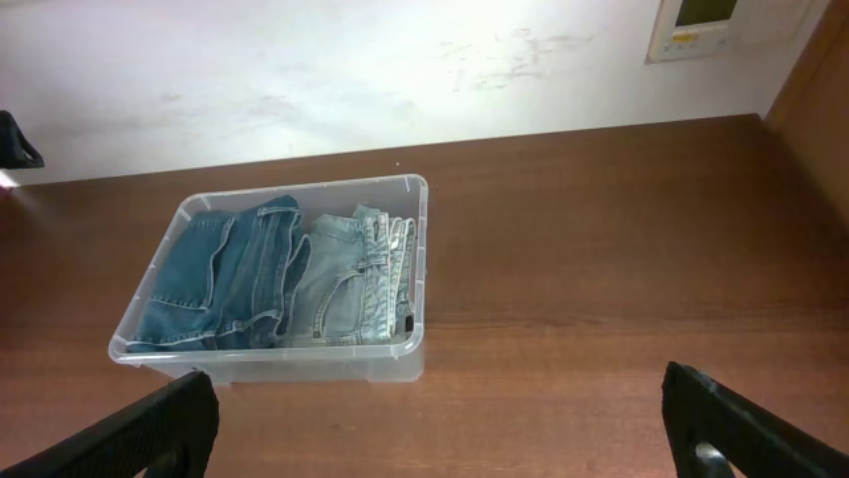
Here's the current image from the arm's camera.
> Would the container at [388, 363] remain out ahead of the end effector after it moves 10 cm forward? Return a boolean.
True
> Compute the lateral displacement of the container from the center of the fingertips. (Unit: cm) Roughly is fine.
Left 4 cm.
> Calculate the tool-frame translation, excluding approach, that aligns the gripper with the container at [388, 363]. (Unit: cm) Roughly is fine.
Left 4 cm / down 27 cm.
